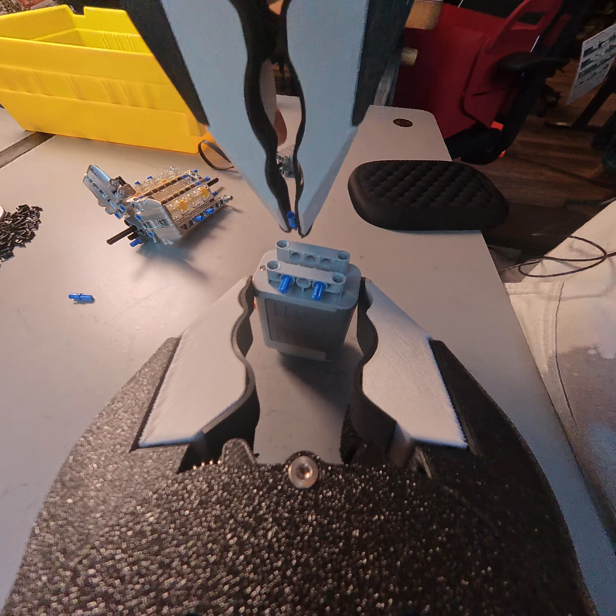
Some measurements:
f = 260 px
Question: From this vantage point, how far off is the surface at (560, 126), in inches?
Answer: Roughly 95.2 in.

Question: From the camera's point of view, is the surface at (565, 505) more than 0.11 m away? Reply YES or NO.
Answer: YES.

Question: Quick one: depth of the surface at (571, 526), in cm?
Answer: Roughly 14.2 cm.

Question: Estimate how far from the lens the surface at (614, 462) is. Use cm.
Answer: Roughly 13.8 cm.

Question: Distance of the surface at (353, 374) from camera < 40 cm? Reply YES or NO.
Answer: YES.

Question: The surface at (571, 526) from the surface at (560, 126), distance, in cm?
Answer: Roughly 366.1 cm.

